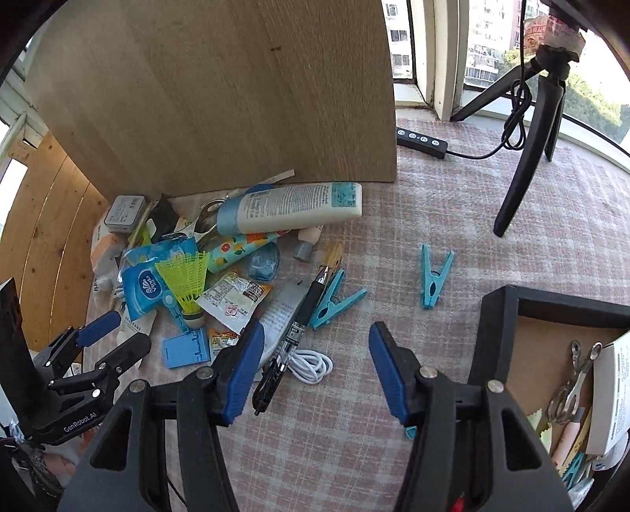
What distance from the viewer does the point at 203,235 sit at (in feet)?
0.822

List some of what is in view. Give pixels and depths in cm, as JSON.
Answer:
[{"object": "wooden board", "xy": [221, 87], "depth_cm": 16.2}, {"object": "pen", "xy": [293, 335], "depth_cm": 19.3}, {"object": "box", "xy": [508, 311], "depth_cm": 12.3}]

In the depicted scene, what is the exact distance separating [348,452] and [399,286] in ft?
0.516

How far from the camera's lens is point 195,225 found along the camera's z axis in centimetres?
25.6

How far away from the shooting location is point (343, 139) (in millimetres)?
199

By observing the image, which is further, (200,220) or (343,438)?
(200,220)

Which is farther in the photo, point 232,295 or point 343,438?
point 232,295

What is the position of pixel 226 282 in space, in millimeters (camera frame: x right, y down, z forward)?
(-86, 22, 224)

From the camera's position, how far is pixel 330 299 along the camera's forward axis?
202 millimetres

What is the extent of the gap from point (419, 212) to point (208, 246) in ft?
0.752

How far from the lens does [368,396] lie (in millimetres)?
176

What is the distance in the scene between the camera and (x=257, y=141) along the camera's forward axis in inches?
8.50

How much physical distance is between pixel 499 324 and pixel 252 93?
0.265m

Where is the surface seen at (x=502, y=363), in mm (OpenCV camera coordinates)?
(124, 69, 113)

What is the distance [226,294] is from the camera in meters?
0.216

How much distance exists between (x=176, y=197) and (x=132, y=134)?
12.9 centimetres

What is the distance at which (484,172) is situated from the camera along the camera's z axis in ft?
0.678
